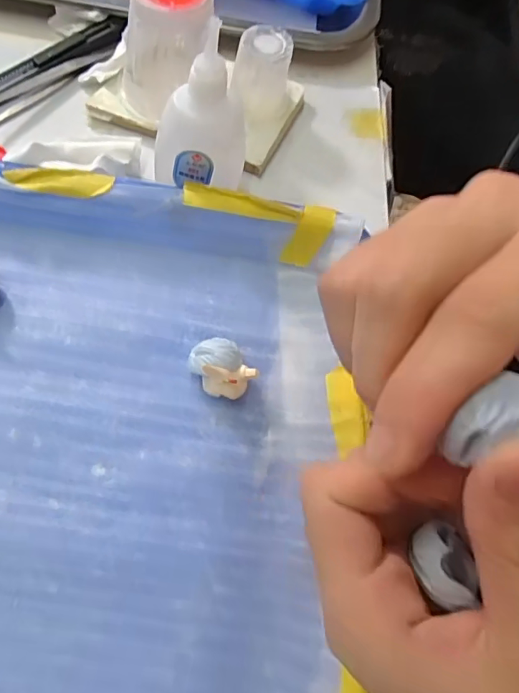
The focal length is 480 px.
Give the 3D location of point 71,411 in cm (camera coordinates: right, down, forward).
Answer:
(-8.4, 2.8, 20.2)

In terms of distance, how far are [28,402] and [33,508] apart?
4.4 cm

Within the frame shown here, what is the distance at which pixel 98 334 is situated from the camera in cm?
21.6

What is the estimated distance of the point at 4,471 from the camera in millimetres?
189

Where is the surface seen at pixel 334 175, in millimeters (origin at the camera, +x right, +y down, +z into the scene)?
(41, -101, 286)

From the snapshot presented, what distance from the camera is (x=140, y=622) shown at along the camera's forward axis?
185 millimetres

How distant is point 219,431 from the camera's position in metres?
0.216

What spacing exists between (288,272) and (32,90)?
0.187 metres

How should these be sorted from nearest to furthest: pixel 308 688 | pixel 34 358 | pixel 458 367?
pixel 458 367, pixel 308 688, pixel 34 358

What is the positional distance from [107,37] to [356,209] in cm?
19.2

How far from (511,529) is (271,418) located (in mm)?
118

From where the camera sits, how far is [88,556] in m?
0.186

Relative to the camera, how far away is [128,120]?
0.260m

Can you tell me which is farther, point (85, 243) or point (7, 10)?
point (7, 10)

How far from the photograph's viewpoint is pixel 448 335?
115 mm

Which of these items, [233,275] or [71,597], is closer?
[71,597]

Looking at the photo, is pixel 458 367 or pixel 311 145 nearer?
pixel 458 367

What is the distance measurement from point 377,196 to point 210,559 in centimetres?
21.3

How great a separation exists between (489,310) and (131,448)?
0.148 m

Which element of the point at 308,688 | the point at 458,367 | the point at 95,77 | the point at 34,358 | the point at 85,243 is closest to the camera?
the point at 458,367

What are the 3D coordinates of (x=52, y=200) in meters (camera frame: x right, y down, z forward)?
(-0.100, -0.071, 0.214)

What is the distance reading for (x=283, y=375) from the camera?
0.227m

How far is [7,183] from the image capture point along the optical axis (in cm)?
20.6
